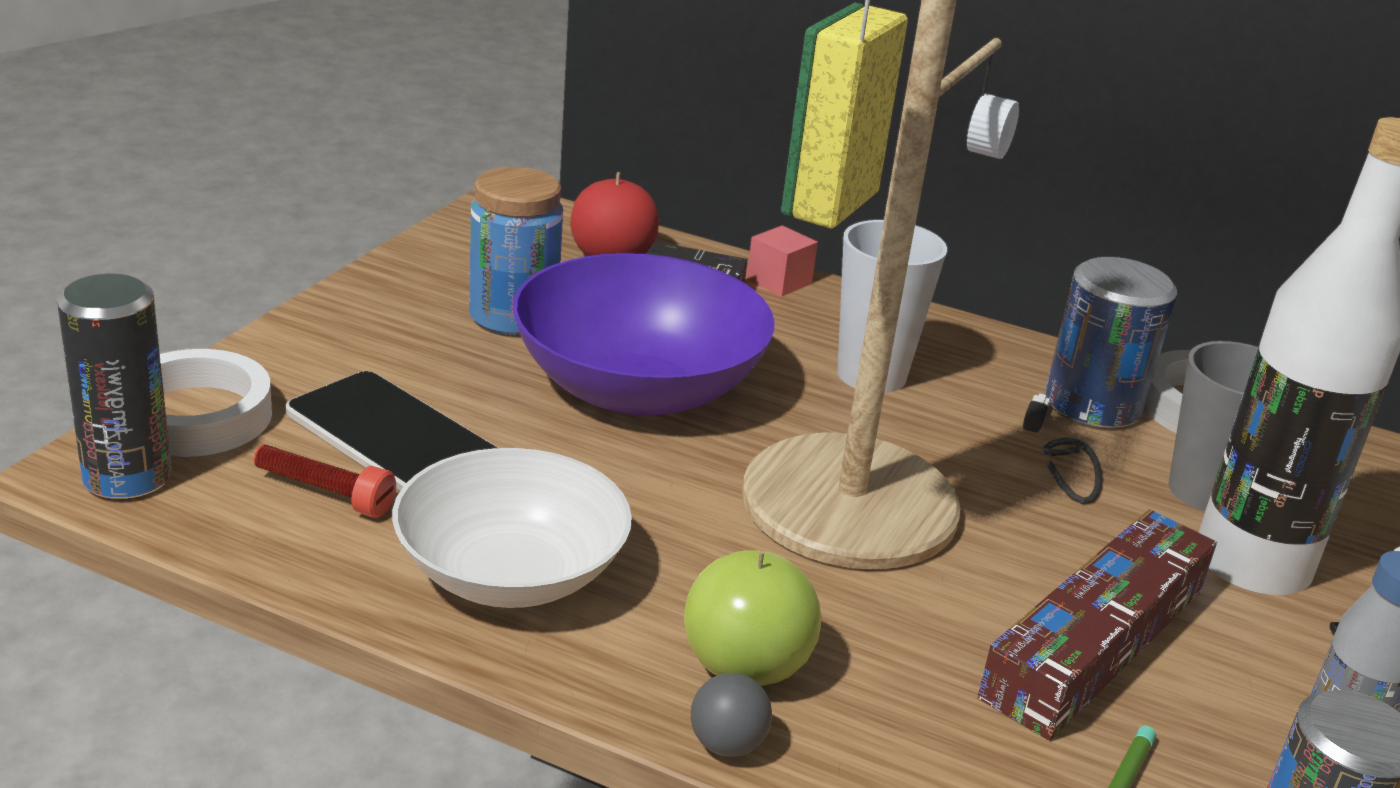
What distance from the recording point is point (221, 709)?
201.1 cm

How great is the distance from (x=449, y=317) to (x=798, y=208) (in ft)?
1.51

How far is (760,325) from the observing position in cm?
110.2

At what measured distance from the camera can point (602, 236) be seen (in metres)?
1.23

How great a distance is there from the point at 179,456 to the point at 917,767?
512 millimetres

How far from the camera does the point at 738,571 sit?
0.81m

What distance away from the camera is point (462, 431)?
101.6 centimetres

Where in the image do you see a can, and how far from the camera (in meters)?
[115,385], 0.882 meters

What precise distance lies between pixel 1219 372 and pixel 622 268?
0.44 meters

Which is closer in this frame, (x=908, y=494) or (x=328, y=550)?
(x=328, y=550)

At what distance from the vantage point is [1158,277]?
109.3cm

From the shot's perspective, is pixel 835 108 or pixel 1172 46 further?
pixel 1172 46

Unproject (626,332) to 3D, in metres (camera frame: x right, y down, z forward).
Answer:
(-0.056, -0.047, 1.151)

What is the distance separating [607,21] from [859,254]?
51.3 cm

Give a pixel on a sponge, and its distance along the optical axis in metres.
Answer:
[842,113], 0.747 metres

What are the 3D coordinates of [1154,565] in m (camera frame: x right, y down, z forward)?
(0.273, 0.103, 0.902)

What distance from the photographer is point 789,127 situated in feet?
4.69

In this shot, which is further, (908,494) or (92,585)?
(92,585)

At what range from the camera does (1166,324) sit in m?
1.08
